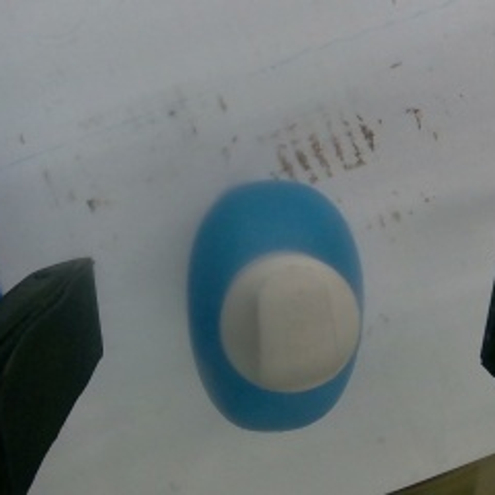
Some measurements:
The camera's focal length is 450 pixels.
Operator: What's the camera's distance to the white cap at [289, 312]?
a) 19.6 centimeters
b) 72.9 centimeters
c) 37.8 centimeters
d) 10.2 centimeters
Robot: d
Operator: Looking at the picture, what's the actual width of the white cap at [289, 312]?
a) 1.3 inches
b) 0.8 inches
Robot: a
